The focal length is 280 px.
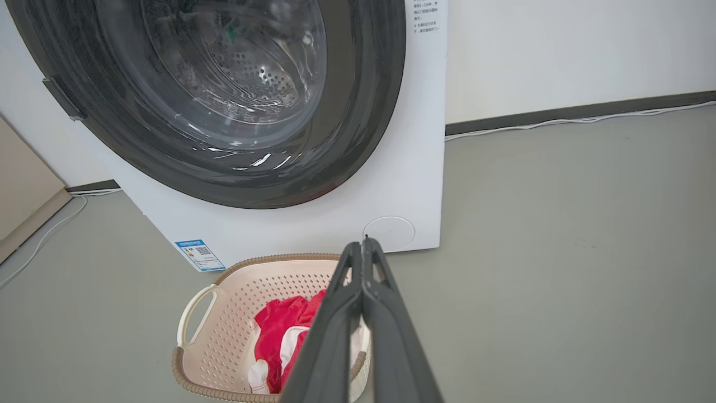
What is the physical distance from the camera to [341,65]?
388mm

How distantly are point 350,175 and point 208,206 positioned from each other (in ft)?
1.16

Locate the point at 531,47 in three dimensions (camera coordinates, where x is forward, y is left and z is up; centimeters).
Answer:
(88.7, -56.5, 57.4)

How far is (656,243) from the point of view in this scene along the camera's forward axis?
62.0cm

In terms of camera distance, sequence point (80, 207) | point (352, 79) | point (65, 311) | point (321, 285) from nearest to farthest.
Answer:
1. point (352, 79)
2. point (321, 285)
3. point (65, 311)
4. point (80, 207)

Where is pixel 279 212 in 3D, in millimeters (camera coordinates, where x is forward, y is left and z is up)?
(632, 179, 24)

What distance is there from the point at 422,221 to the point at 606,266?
422mm

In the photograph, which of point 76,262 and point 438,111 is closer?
point 438,111

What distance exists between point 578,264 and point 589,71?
75.2 cm

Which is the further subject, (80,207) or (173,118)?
(80,207)

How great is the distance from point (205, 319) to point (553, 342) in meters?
0.66

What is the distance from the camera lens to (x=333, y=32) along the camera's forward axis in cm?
36.2

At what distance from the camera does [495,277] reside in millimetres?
636

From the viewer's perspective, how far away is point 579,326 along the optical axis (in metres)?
0.53

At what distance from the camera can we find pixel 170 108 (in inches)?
18.96

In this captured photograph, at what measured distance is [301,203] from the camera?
1.812 ft

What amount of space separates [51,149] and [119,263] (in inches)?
30.78

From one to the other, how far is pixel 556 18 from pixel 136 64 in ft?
3.65

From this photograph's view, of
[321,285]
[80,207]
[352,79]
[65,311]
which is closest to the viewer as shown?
[352,79]

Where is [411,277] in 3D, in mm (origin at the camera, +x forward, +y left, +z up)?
(677, -130, -133)

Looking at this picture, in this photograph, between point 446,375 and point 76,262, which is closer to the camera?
point 446,375

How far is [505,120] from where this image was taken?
1.06m

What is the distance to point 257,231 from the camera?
2.232ft
